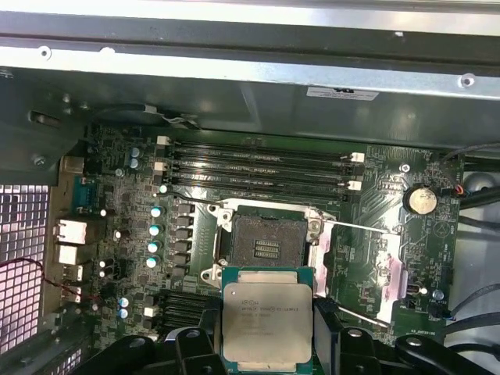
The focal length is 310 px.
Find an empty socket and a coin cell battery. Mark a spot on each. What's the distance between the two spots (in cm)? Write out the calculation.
Empty socket: at (266, 241), depth ≈ 24.8 cm
Coin cell battery: at (423, 201), depth ≈ 23.2 cm
Gap in the image plane ≈ 12.3 cm
Depth gap = 24.8 − 23.2 = 1.6 cm
Distance = √(gap in the image plane² + depth gap²) = √(12.3² + 1.6²) = 12.4 cm
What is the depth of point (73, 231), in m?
0.23
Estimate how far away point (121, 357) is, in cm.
9.5
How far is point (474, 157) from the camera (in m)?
0.25
